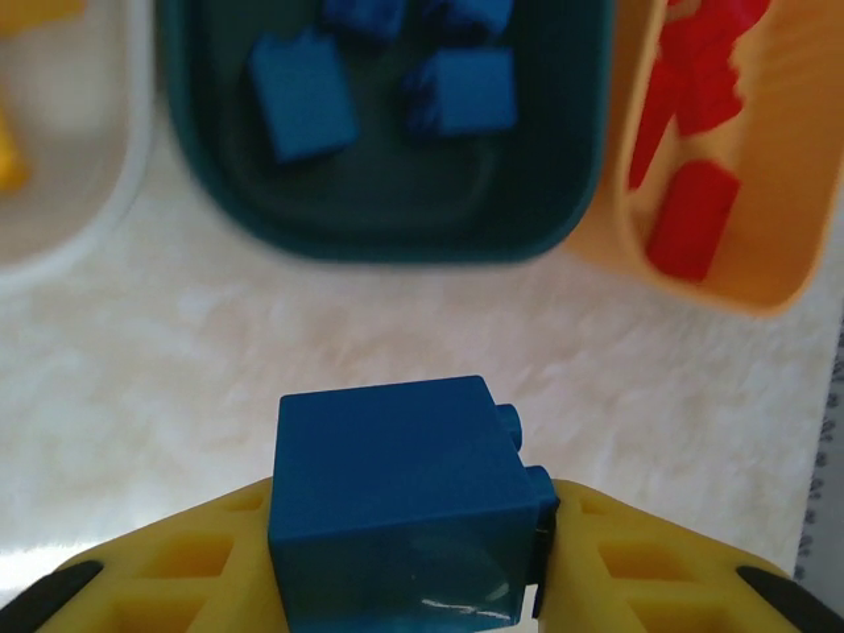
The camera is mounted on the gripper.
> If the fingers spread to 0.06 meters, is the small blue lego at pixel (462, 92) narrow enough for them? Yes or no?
Yes.
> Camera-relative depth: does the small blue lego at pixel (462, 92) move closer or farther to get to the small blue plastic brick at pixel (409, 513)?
Closer.
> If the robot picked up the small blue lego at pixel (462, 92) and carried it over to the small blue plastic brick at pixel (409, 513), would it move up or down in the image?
Down.
